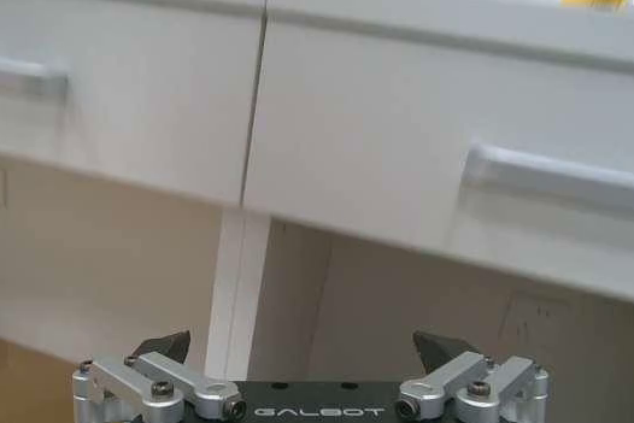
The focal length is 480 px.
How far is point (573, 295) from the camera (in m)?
0.752
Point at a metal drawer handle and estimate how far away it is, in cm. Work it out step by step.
Pixel: (614, 189)
Endpoints: (566, 197), (573, 162)
Apparent size = √((573 − 566)² + (197 − 162)²) = 36 px
Actual size ≈ 2.0 cm
Distance = focal length × actual size ÷ apparent size = 480 × 2.0 ÷ 36 = 26.7 cm
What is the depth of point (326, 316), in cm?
88.0
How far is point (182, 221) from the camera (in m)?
0.877
